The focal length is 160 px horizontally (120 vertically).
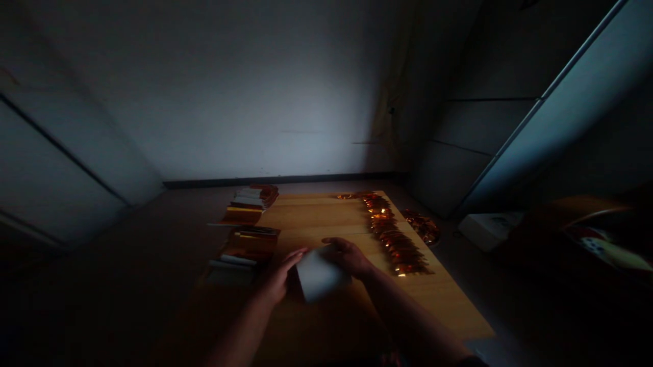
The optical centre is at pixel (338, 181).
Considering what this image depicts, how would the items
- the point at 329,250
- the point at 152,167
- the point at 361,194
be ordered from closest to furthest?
the point at 329,250, the point at 361,194, the point at 152,167

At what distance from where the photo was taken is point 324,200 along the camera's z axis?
706mm

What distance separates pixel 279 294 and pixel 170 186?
2.11 m

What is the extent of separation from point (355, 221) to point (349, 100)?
4.526ft

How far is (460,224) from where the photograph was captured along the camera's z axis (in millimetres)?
1139

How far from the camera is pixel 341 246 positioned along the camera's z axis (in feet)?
1.30

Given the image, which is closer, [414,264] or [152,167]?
[414,264]

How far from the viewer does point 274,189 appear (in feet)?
2.22

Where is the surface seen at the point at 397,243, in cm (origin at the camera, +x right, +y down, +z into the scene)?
(17.6, 24.7, 48.3)

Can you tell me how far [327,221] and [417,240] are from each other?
29.5 cm

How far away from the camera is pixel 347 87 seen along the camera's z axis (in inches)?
51.91

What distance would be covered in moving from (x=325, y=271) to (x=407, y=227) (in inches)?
13.11

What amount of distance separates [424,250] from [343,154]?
139.7cm

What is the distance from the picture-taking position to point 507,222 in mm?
993

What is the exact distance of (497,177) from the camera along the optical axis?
0.96 metres

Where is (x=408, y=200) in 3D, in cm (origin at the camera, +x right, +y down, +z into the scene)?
(61.7, 23.3, 143.4)

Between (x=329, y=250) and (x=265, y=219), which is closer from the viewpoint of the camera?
(x=329, y=250)

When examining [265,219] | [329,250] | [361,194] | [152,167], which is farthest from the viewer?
[152,167]

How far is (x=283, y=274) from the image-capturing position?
323 mm

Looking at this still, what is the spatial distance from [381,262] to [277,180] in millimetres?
1676

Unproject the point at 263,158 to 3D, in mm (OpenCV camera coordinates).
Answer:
(-775, -315, 1639)

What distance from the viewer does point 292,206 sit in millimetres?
647
